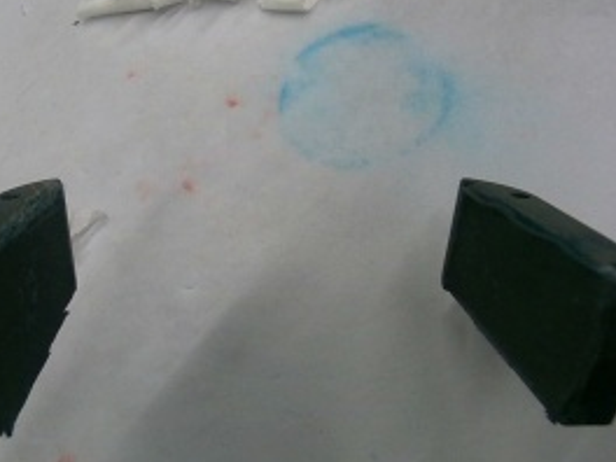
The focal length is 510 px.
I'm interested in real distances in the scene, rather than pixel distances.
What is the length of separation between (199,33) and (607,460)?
15.4 centimetres

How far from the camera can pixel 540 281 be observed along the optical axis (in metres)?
0.079

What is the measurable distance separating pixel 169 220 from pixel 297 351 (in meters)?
0.051

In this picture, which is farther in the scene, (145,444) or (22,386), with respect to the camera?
(145,444)

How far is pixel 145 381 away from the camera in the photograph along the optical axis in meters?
0.115

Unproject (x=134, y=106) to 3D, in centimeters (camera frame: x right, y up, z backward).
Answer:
(-5.6, 4.0, -15.6)

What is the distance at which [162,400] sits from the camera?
0.112 meters

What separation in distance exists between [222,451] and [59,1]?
7.21 inches

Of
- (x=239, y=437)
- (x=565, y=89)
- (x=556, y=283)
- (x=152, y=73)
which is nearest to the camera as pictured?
(x=556, y=283)

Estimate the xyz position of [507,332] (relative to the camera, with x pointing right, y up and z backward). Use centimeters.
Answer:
(3.2, -1.6, -8.6)

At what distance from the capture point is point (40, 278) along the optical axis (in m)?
0.086

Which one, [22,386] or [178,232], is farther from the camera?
[178,232]

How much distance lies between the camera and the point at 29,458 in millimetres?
110

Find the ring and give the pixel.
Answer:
(367, 94)

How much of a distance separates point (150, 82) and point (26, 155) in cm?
4.8

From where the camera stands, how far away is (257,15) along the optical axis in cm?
16.3

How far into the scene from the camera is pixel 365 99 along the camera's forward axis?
5.52 inches

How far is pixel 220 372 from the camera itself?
0.113 meters
